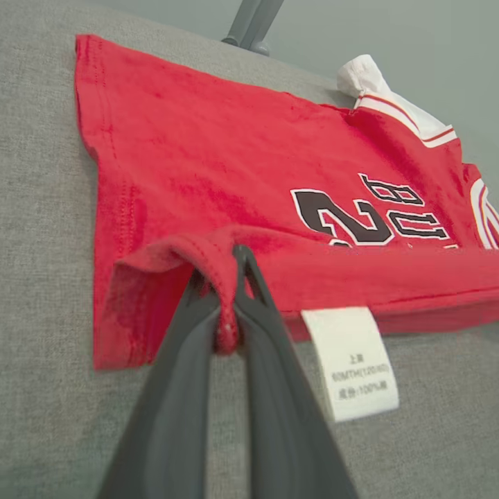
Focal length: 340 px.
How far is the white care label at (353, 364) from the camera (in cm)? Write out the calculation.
Real span ~ 3.2 cm
Endpoints: (336, 309), (369, 414)
Span in the image = sqrt((369 - 336)**2 + (414 - 309)**2) = 110 px
Distance = focal length * real span / span in the image = 340 * 3.2 / 110 = 9.9 cm
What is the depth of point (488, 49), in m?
0.707
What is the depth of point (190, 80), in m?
0.270
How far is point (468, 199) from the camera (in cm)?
33.5
